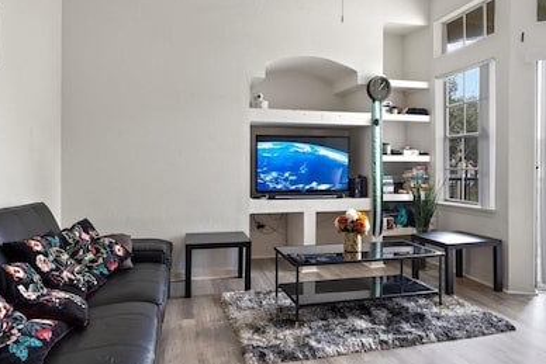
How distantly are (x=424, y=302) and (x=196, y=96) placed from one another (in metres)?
2.93

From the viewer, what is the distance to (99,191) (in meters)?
4.35

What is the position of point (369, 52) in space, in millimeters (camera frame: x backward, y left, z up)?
(-5022, -1120, 1497)

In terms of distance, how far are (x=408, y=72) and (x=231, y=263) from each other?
3329 mm

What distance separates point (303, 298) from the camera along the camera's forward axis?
125 inches

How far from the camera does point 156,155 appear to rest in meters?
4.46

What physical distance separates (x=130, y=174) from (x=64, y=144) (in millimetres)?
650

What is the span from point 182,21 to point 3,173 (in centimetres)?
240

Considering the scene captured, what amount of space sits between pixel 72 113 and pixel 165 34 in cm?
118

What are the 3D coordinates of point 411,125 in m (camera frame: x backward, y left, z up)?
(-5.58, -1.79, 0.73)

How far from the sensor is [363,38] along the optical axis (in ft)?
16.4

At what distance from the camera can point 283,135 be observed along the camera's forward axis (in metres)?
5.17

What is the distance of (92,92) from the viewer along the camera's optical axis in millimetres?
4318

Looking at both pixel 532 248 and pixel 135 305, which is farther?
pixel 532 248

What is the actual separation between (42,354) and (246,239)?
2608mm

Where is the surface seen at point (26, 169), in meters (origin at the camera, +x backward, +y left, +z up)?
(-3.29, 1.77, 0.09)

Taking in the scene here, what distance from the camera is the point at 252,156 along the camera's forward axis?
201 inches

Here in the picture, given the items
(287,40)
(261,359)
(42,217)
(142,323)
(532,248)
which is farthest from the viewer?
(287,40)

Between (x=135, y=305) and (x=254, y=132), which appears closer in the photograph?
(x=135, y=305)

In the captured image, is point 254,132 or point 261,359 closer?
point 261,359

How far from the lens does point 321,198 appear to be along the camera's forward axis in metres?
4.89

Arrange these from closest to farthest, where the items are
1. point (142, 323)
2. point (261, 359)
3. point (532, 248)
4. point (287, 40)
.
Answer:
point (142, 323) → point (261, 359) → point (532, 248) → point (287, 40)

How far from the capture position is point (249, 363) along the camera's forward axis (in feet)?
8.39
